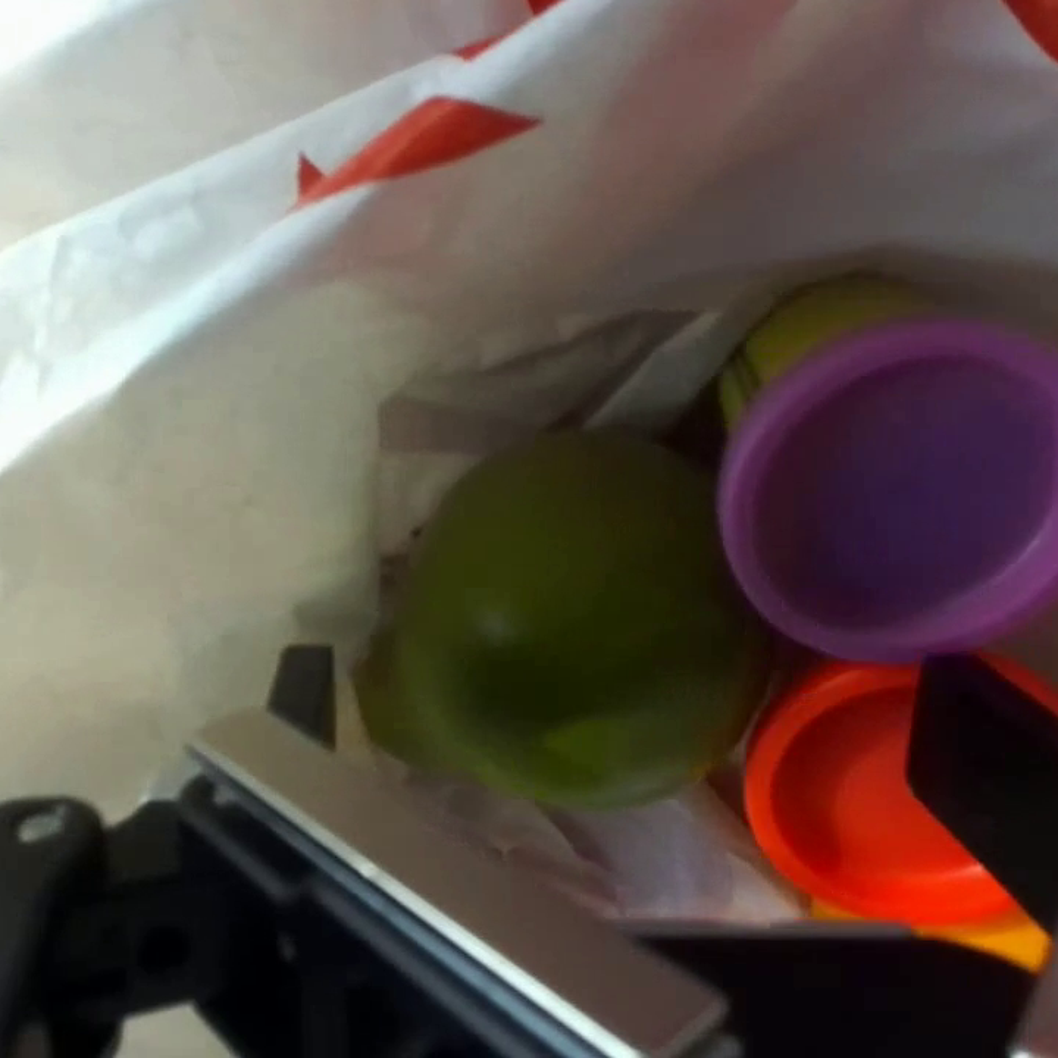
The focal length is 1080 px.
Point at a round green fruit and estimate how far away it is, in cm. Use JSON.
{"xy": [587, 616], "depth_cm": 15.8}
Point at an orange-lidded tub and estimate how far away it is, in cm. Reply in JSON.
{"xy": [866, 803], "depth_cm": 17.3}
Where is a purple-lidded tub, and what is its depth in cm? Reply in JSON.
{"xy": [916, 491], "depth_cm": 14.3}
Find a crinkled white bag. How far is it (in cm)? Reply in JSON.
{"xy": [94, 485], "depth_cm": 13.0}
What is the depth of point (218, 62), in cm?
15.5
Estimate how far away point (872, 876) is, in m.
0.175
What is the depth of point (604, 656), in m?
0.158
